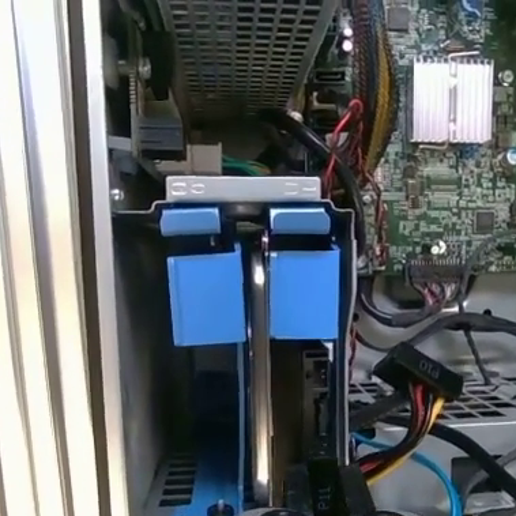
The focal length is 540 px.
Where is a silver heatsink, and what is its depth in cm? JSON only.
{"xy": [451, 112], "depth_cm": 28.9}
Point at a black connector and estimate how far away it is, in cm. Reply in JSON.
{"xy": [406, 366], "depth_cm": 16.3}
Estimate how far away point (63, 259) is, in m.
0.307
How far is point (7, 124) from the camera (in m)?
0.295
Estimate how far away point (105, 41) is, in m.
0.145
